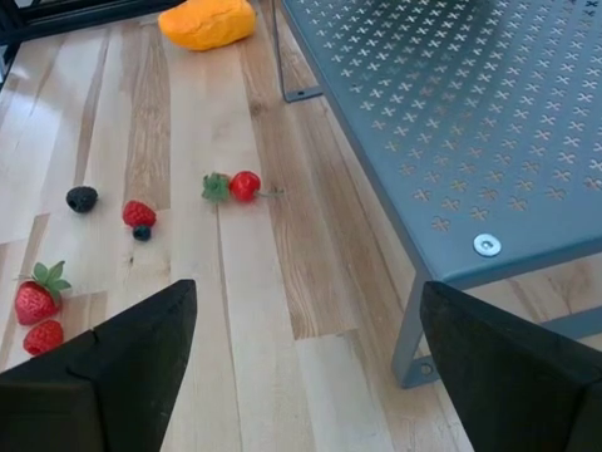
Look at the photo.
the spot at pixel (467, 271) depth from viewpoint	14.8 cm
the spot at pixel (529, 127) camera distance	18.6 cm
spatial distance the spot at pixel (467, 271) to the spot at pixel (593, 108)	10.7 cm
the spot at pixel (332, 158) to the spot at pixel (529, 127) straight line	20.2 cm
